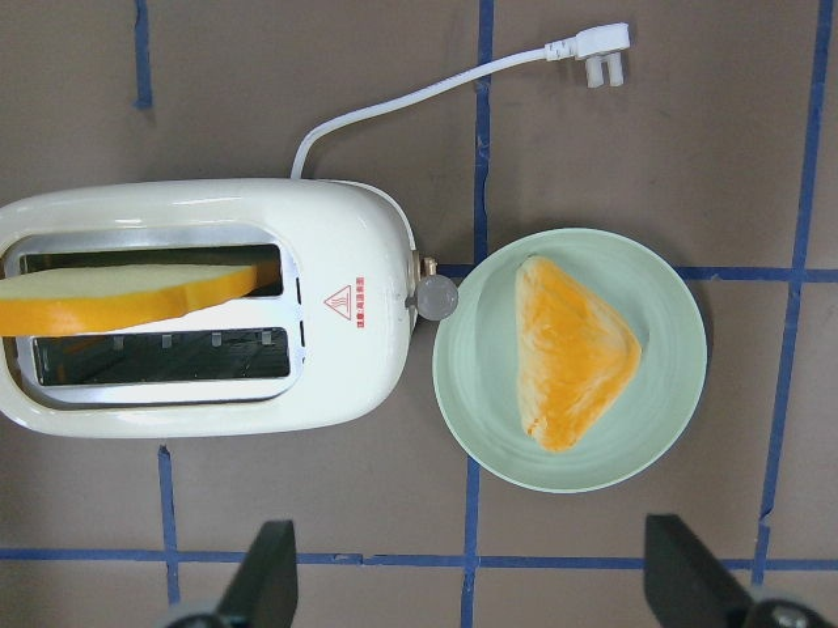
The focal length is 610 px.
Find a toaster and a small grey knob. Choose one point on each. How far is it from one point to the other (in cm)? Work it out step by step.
Toaster: at (307, 352), depth ≈ 29.9 cm
Small grey knob: at (437, 297), depth ≈ 31.3 cm
Offset in the image plane ≈ 7.0 cm
Depth offset = 31.3 - 29.9 = 1.4 cm
Distance = sqrt(offset in the image plane^2 + depth offset^2) = sqrt(7.0^2 + 1.4^2) = 7.1 cm
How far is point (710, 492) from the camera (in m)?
0.477
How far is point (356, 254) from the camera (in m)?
0.289
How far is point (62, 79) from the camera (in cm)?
42.9
